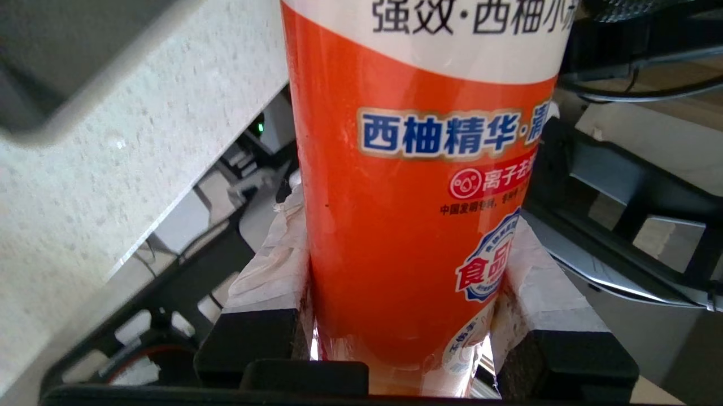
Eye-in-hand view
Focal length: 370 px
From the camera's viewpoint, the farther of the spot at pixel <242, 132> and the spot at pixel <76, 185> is the spot at pixel <242, 132>.
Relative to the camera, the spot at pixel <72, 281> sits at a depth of 27.7 cm.
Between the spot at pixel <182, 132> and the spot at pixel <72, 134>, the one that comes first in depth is the spot at pixel <72, 134>.
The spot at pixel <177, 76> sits 26.9 cm from the camera.
